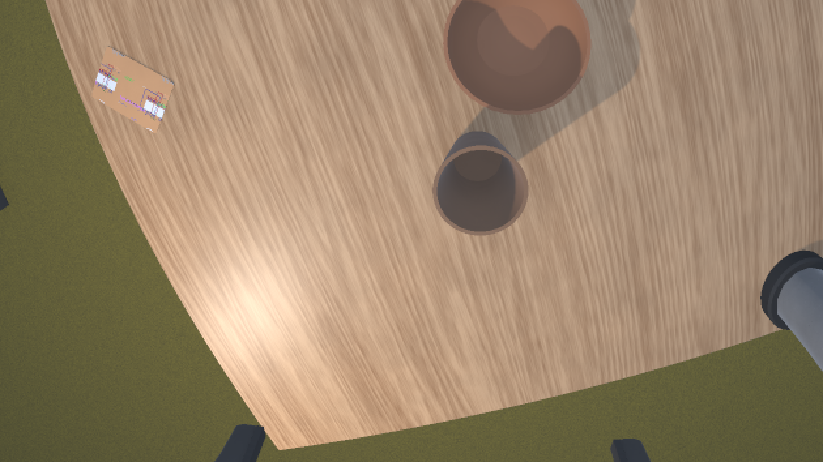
if the hand moves 20 cm straight ahead, does it still fall short of the bowl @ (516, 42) Yes.
Along the gripper's pointing direction, how far is the fingertip plane from the card? About 32.3 cm.
From the TCP, which is closer: pixel (265, 202) or the cup? The cup.
how far forward must the claw go to be level with pixel (517, 140) About 32.0 cm.
How much more forward travel do the fingers need to be level with pixel (456, 97)? About 32.0 cm.
Would the gripper have to move left or right to meet the bowl? Right.
to point at the card how must the gripper move in left right and up down Left: 29.2 cm / up: 8.0 cm.
